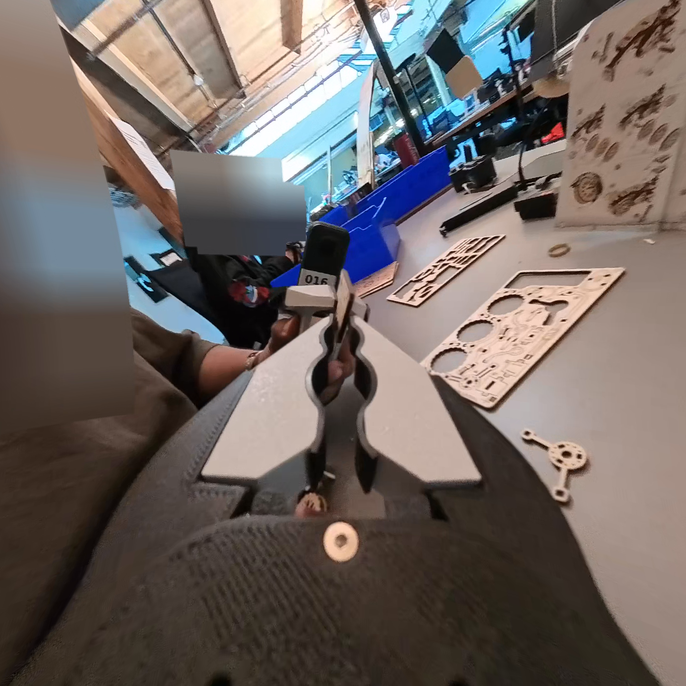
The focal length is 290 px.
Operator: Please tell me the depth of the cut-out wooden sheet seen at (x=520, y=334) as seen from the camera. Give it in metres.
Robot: Roughly 0.238 m.
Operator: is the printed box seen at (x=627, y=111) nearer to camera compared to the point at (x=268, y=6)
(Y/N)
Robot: Y.
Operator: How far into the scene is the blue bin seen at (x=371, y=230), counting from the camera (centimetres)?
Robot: Roughly 54.9 cm.
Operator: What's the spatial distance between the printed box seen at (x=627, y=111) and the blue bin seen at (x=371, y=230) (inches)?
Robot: Roughly 14.3 in.
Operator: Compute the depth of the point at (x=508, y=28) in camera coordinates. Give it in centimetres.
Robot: Roughly 157.3 cm.
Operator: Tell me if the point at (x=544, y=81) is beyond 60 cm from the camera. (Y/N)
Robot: N.
